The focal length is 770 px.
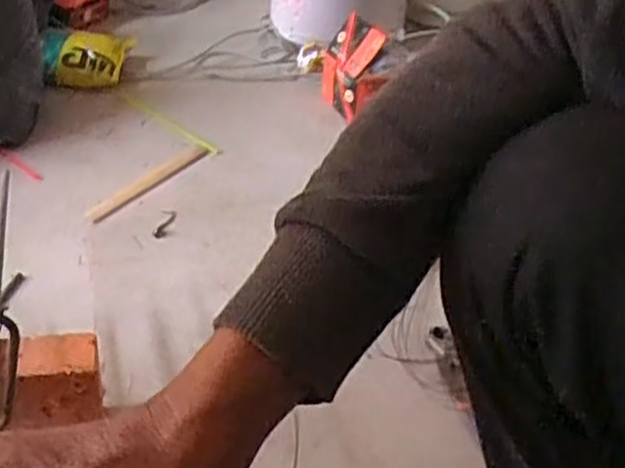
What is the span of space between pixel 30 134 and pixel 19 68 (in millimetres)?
101

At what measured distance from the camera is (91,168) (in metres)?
1.082

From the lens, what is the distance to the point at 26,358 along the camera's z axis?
2.079 ft

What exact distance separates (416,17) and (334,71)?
38.7 centimetres

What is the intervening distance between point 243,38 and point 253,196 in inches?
21.91

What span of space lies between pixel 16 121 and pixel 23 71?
0.266 ft

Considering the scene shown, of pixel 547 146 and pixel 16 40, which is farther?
pixel 16 40

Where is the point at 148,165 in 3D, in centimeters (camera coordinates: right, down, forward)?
(-23.9, -10.0, 110.4)

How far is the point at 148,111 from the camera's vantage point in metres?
1.224

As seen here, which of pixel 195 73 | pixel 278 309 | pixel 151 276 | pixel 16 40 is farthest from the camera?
pixel 195 73

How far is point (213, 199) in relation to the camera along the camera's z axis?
99.8 centimetres

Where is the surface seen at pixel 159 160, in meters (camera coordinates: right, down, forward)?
(-0.224, -0.108, 1.110)

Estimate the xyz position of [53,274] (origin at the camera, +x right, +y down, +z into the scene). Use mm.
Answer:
(-305, 48, 885)

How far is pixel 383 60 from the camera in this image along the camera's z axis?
1.183 metres

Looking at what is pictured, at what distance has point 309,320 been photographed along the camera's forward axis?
299mm

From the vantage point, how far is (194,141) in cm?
115.4

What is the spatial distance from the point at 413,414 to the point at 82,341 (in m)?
0.322

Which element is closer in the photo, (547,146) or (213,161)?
(547,146)

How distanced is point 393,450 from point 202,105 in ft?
2.327

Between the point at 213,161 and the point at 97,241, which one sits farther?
the point at 213,161

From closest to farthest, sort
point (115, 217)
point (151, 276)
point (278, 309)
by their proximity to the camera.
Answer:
point (278, 309) → point (151, 276) → point (115, 217)

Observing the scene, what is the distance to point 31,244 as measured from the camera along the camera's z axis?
91.2 cm

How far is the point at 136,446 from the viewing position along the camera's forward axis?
266 mm
